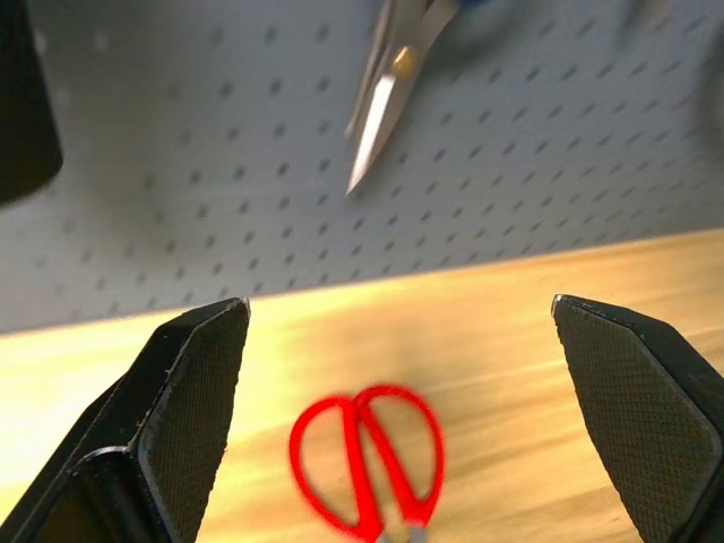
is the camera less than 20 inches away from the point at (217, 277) Yes.
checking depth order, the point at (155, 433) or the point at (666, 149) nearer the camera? The point at (155, 433).
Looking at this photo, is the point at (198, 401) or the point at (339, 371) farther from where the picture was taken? The point at (339, 371).
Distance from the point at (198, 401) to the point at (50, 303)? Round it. 11 inches.
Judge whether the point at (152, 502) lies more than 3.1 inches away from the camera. No.
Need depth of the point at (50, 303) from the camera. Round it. 12 inches.
